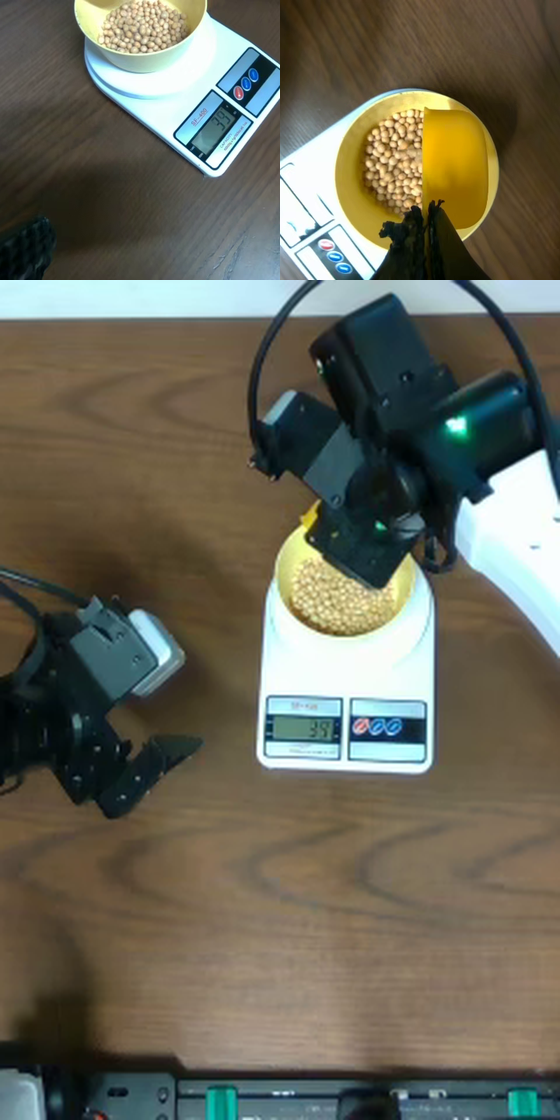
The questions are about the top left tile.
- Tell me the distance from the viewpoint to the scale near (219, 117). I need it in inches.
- Roughly 9.8 inches from the viewpoint.
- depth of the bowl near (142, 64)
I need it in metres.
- I'd estimate 0.228 metres.
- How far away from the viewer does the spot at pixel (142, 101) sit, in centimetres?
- Its depth is about 26.0 centimetres.
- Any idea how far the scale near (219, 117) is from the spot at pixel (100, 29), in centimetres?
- About 15.1 centimetres, straight-line.
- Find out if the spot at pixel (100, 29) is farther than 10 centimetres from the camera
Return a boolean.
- True
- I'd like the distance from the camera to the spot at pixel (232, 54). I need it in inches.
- The depth is 10.6 inches.
